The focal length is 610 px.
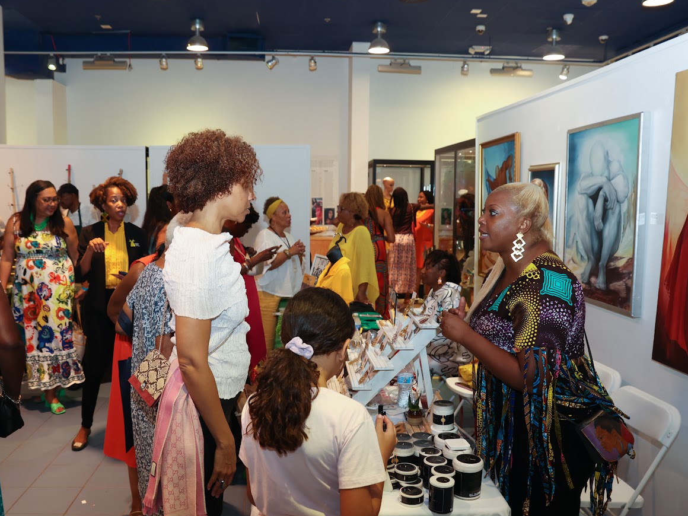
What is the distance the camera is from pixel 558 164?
377cm

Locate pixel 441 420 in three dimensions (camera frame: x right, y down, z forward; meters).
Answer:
(0.37, 0.62, 2.30)

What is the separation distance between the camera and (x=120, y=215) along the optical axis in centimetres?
420

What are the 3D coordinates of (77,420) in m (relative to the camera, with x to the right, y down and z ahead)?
(-2.04, 1.25, 4.53)

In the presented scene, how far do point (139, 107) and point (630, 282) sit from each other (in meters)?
9.74

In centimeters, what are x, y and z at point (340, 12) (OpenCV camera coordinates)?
(-6, -333, 833)

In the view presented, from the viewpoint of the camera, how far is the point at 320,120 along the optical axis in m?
11.0

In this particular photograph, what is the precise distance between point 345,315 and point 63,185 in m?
5.10

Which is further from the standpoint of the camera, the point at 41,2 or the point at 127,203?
the point at 41,2

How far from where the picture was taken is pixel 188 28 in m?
9.14

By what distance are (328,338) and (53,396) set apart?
13.0 feet

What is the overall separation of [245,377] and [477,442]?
92cm

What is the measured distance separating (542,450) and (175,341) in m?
1.21

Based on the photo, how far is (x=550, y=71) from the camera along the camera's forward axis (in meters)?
11.4

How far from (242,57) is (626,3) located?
5883mm

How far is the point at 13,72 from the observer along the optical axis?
9.78m

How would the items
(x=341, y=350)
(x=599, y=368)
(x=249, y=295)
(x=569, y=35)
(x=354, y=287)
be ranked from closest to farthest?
(x=341, y=350) < (x=249, y=295) < (x=599, y=368) < (x=354, y=287) < (x=569, y=35)

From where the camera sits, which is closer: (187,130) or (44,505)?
(44,505)

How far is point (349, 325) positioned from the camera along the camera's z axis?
1652 mm

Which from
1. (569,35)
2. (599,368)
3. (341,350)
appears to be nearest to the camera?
(341,350)

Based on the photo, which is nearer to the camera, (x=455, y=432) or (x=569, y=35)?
(x=455, y=432)

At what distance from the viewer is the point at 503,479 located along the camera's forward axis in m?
2.07

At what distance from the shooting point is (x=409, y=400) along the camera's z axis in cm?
270
